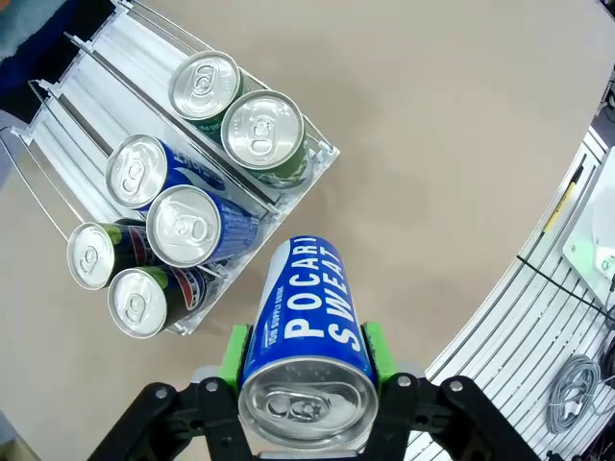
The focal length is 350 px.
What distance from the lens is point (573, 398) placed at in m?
0.445

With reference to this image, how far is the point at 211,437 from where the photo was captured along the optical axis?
0.258 feet

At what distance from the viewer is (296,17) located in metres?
0.345

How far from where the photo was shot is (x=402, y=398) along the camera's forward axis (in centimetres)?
9.4

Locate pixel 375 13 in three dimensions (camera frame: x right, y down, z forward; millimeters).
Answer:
(77, -255, 340)

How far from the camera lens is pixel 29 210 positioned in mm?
366

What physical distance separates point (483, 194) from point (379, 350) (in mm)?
279

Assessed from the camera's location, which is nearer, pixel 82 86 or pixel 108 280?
pixel 108 280

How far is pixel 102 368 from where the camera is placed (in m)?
0.360

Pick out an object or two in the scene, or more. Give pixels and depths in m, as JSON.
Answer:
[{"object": "blue-and-white Pocari Sweat can", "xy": [307, 322], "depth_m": 0.121}, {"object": "dispenser", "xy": [85, 87], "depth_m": 0.359}]

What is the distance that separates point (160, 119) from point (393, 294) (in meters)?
0.316

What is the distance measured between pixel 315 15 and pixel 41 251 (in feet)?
1.495

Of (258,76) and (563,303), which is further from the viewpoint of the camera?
(563,303)

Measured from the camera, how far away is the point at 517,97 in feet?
1.093

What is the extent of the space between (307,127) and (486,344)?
1.338 ft

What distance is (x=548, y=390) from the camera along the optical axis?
0.458 meters

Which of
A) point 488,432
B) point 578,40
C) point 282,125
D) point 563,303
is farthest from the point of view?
point 563,303

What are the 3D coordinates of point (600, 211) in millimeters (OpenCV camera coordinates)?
(491, -37, 435)
